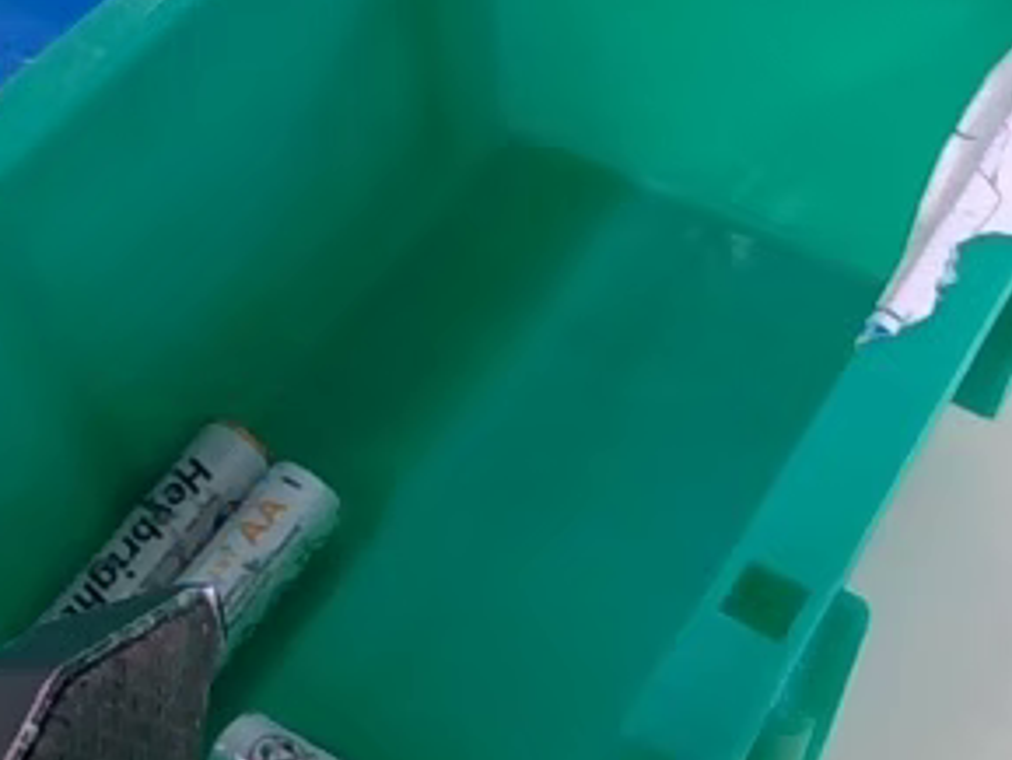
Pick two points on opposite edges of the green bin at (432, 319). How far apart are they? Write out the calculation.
Real span ≈ 12.5 cm
Edges: (44, 57), (863, 609)
Span in the image = √((863 - 44)² + (609 - 57)²) = 988 px
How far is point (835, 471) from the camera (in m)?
0.15
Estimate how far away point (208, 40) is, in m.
0.19
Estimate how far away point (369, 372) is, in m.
0.24
